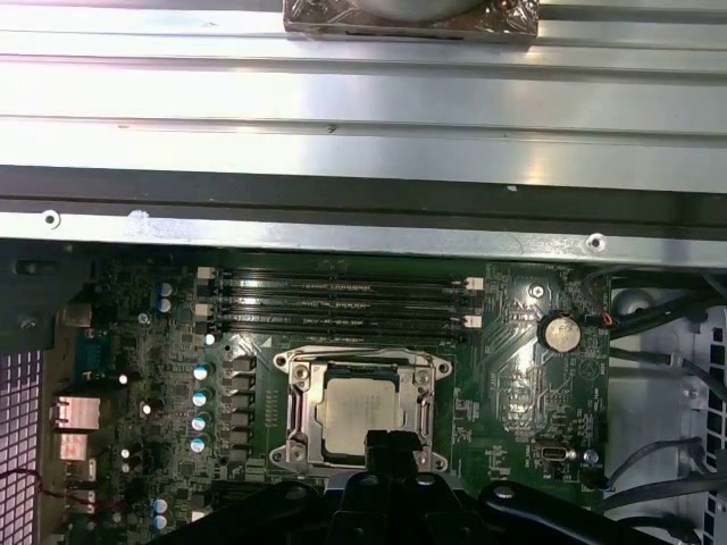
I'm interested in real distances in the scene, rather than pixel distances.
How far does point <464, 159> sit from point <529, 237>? 19.5cm.
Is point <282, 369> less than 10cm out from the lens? No.
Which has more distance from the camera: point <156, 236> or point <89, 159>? Point <89, 159>.
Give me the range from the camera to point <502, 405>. 26.4cm.
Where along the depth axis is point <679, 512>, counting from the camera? 27.5cm.
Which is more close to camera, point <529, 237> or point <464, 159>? Point <529, 237>.
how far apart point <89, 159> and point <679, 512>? 42.9cm.
